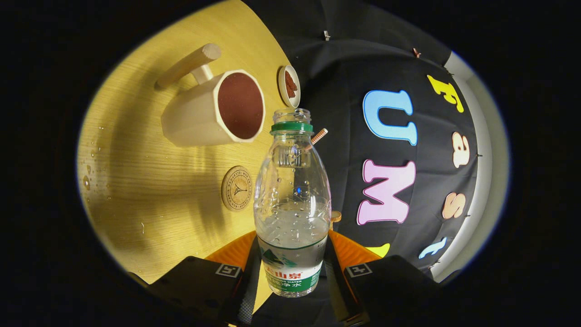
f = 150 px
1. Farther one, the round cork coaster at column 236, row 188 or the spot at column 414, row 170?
the spot at column 414, row 170
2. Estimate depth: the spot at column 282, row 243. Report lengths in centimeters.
9.3 centimeters
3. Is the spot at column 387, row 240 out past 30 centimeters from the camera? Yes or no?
yes
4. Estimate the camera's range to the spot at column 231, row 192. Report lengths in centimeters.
24.1 centimeters
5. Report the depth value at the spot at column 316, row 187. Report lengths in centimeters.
10.1 centimeters
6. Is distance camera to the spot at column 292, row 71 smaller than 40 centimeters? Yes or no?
no
